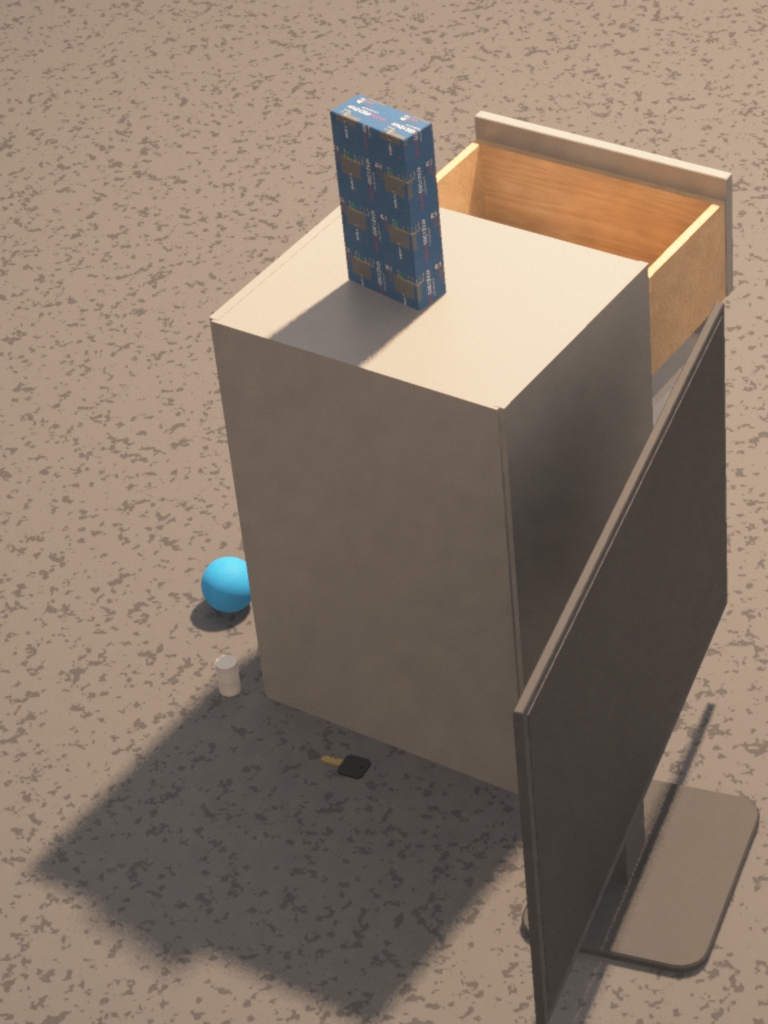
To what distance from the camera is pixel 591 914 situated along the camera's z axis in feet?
7.526

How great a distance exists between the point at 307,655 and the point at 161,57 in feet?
4.563

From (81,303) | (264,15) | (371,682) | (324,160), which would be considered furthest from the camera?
(264,15)

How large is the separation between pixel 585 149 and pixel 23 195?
108.4 centimetres

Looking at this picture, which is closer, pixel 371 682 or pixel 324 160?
pixel 371 682

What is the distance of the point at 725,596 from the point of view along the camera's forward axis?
2595mm

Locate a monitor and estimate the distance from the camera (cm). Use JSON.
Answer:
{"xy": [629, 714], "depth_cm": 230.7}

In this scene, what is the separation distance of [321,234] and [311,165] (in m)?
0.994

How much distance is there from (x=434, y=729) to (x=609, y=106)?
1244 millimetres

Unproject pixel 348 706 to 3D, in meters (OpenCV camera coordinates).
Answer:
(-0.034, 0.187, 2.632)

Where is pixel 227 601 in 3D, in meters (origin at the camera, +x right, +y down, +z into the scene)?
(-0.158, 0.091, 2.774)

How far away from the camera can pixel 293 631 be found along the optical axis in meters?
2.614

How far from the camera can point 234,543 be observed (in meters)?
2.896

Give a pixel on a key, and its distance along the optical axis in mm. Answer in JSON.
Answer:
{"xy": [349, 765], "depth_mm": 2606}

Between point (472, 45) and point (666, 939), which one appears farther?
point (472, 45)

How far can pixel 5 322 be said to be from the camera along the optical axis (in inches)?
128.79

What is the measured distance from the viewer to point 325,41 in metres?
3.760

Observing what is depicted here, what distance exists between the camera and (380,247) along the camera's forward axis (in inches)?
94.55

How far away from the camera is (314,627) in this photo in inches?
102.04
